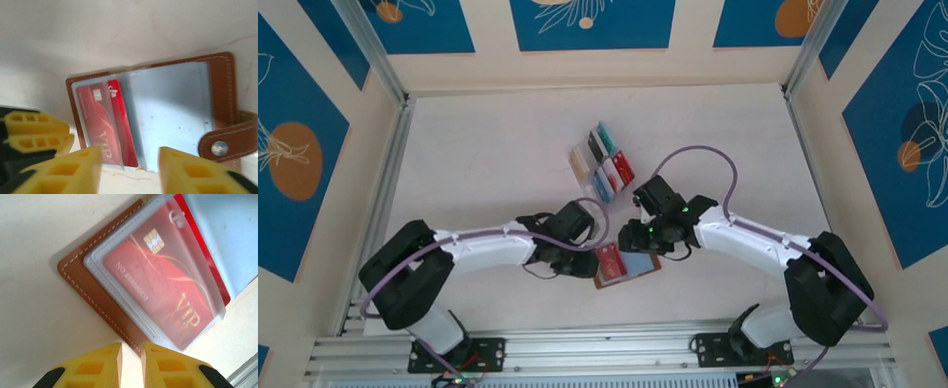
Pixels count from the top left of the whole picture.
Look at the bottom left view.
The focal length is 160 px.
Input: Could you tell me the side and height adjustment to line the gripper up with the gold chip at (154, 241), in inches?
Output: Right 0.5 inches, up 2.3 inches
Input: As seen by the hand camera, should the hand move up or down to line up on the flat brown leather card holder at (82, 280)?
Output: Up
Input: can u tell if the flat brown leather card holder at (82, 280) is left or right of gripper
Output: Left
Input: What distance is the flat brown leather card holder at (82, 280) from the camera at, in inches?
Output: About 3.3 inches
